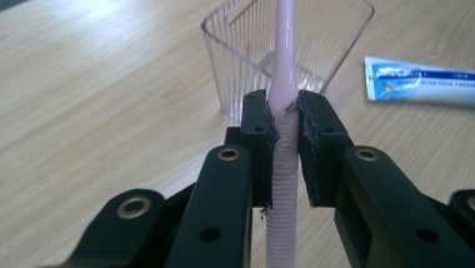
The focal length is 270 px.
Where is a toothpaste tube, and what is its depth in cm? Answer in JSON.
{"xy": [400, 82], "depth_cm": 29.4}
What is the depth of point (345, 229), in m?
0.08
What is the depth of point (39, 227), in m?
0.22
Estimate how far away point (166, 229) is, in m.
0.06
